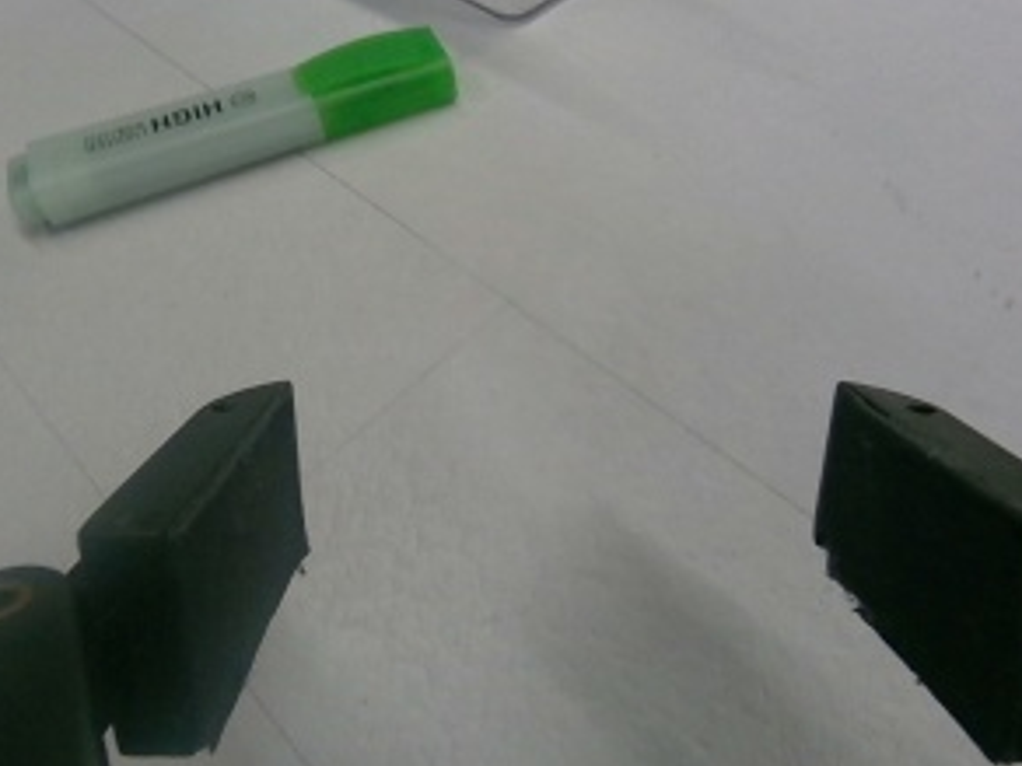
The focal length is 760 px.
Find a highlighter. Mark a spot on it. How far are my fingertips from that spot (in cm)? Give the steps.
Where the fingertips would meet: at (552, 432), depth ≈ 11.2 cm
Highlighter: at (89, 169), depth ≈ 19.5 cm
Ahead = object depth - fingertip depth = 19.5 - 11.2 = 8.3 cm
Right of the fingertips ≈ -11.2 cm
Down from the fingertips ≈ -6.3 cm
Total distance = sqrt(ahead^2 + right^2 + down^2) = sqrt(8.3^2 + (-11.2)^2 + (-6.3)^2) = 15.3 cm
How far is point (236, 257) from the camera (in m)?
0.193
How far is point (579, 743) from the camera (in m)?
0.127
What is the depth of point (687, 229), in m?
0.186
